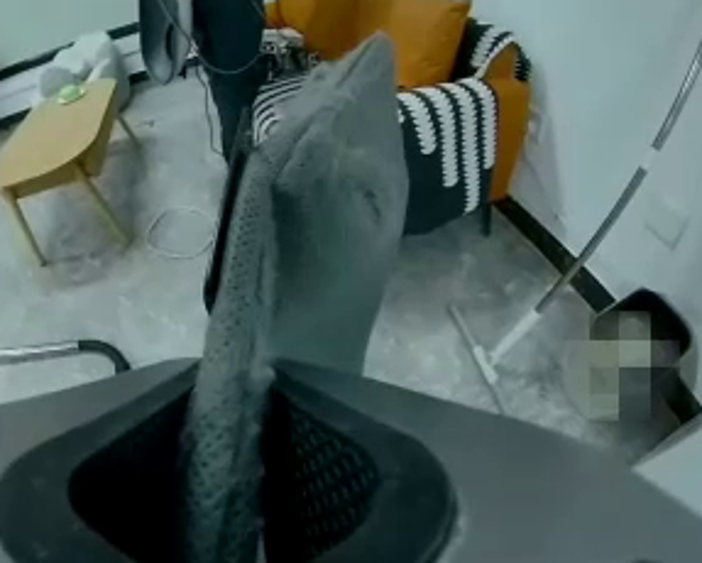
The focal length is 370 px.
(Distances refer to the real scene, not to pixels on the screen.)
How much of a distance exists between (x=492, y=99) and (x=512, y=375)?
0.702 meters

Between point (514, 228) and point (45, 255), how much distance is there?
1883 mm

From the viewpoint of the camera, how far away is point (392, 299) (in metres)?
1.184

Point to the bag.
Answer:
(302,238)

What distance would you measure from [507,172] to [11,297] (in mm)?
1860

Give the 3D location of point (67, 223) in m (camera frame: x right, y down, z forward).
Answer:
(-1.291, -0.210, 1.368)

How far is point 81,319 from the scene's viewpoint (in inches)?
42.58

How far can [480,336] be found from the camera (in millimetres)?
1107

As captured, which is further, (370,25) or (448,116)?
(370,25)

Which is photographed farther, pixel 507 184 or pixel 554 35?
pixel 507 184

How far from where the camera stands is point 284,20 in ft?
5.424

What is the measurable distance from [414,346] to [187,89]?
7.735 ft

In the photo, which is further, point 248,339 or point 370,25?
point 370,25

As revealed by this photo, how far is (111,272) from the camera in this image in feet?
3.971

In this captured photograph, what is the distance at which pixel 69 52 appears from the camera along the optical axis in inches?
72.92

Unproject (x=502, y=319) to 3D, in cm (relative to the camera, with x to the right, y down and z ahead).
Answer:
(44.2, 11.8, 114.1)

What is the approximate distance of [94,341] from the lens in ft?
3.285

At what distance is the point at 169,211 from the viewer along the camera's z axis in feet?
4.671
